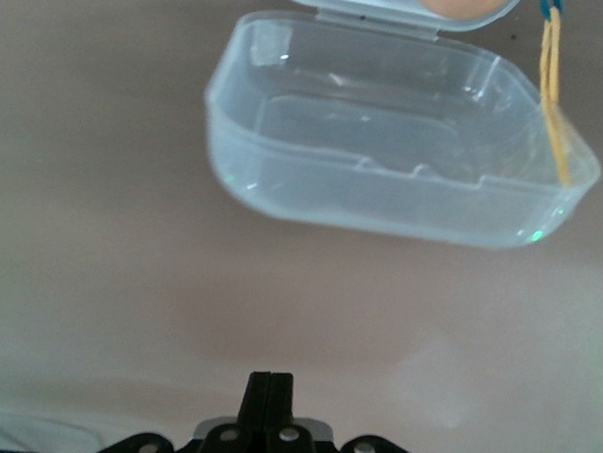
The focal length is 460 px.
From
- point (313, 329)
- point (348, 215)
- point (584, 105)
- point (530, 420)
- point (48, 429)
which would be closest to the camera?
point (348, 215)

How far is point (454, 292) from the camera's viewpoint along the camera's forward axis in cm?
35.2

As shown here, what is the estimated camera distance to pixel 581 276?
33.6 cm

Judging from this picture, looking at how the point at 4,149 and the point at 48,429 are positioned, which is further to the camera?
the point at 48,429

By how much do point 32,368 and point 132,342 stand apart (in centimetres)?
12.7

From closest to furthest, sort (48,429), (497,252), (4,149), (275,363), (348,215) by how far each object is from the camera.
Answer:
(348,215) < (4,149) < (497,252) < (275,363) < (48,429)

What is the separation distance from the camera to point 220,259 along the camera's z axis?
0.331 metres

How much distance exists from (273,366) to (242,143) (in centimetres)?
34.8

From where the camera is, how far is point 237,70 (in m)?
0.188

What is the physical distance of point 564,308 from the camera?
0.364m

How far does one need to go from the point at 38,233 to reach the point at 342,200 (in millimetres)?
268

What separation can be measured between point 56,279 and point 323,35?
281mm

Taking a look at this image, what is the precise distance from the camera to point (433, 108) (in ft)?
0.696

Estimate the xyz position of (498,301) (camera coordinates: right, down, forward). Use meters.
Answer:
(0.156, 0.060, 0.359)

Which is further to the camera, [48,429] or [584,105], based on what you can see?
[48,429]

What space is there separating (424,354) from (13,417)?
0.480m

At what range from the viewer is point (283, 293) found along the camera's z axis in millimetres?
357

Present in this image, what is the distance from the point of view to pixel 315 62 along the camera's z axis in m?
0.205

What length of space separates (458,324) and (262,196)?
11.95 inches

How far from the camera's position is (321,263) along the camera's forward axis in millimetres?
332

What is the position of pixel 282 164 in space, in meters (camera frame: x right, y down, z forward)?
(-0.005, -0.017, 0.127)

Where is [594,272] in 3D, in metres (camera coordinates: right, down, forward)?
(0.216, 0.034, 0.332)

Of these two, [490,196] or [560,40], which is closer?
[490,196]
